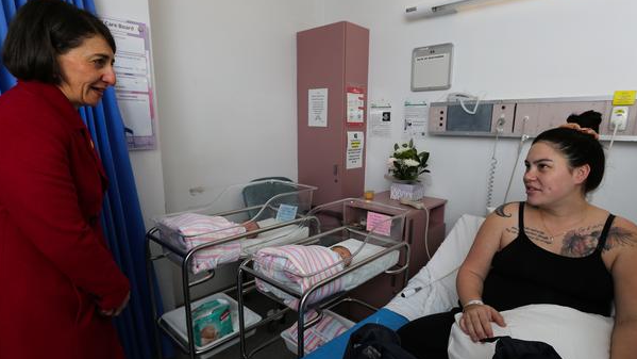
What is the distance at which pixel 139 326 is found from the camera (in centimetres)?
174

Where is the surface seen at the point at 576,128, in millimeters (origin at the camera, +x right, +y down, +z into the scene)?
(965, -190, 1254)

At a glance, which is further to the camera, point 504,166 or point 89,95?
point 504,166

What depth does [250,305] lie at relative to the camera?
2498 millimetres

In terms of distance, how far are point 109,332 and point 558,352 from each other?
143 cm

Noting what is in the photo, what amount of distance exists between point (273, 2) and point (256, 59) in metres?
0.46

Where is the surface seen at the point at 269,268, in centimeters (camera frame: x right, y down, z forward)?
(-19, 35, 133)

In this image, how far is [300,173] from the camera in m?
2.85

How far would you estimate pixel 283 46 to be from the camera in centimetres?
263

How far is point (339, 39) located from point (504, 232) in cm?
169

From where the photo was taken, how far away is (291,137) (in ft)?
9.14

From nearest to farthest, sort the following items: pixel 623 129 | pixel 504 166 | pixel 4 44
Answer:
pixel 4 44 < pixel 623 129 < pixel 504 166

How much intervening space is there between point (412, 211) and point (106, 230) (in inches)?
63.5

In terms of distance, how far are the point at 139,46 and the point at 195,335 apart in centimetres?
144

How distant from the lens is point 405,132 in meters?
2.45

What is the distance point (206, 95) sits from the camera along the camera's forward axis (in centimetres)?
223

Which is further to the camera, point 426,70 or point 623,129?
point 426,70

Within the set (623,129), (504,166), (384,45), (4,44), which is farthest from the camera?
(384,45)

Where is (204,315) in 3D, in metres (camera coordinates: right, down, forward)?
(-0.57, 0.68, 1.68)

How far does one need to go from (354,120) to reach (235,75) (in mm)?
914

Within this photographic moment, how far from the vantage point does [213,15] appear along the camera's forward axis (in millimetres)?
2210

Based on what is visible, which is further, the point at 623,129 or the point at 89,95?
the point at 623,129

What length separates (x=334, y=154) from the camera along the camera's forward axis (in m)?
2.53
